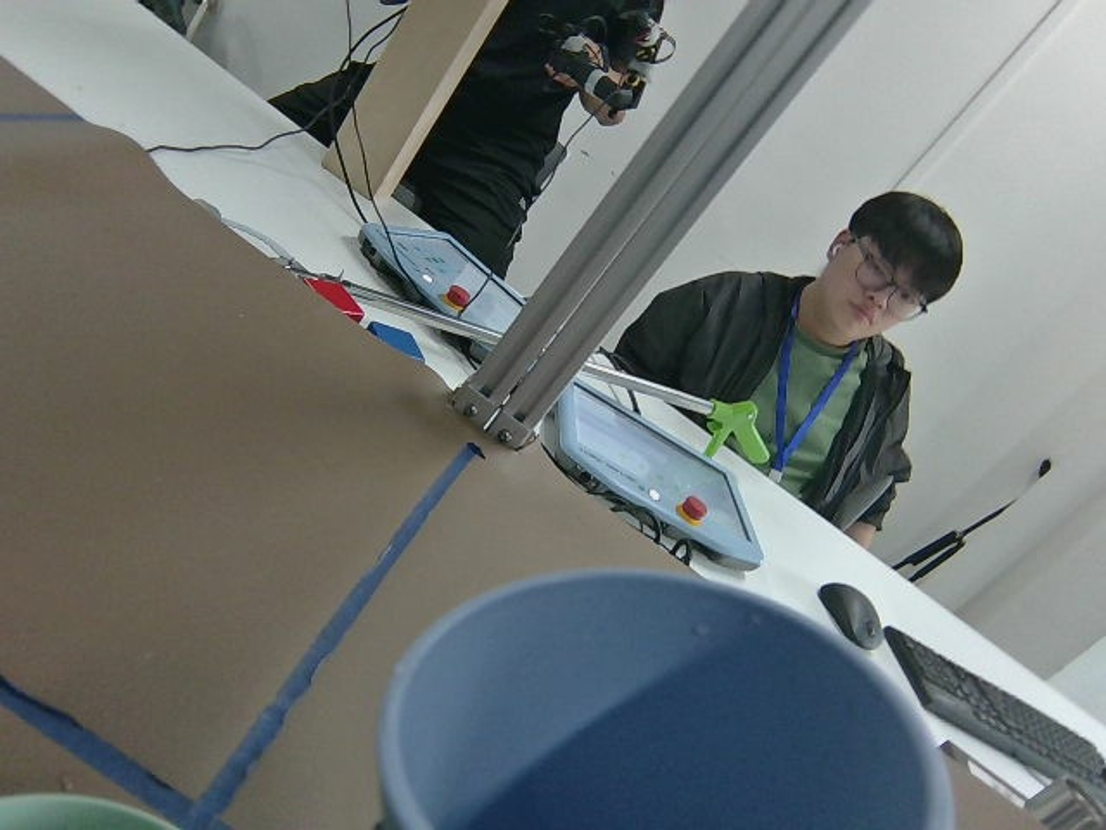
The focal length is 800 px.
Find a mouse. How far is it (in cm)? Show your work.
Pixel: (847, 604)
Opposite edges: (834, 584), (875, 645)
Size in the image = √((875 − 834)² + (645 − 584)²) = 73 px
Actual size ≈ 9.0 cm
Distance from the camera = focal length × actual size / size in the image = 800 × 9.0 / 73 = 98.6 cm
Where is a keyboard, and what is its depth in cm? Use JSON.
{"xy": [958, 695], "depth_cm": 103.2}
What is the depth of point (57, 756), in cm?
26.3
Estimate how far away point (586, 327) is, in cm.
57.4
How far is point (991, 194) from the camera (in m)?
2.27
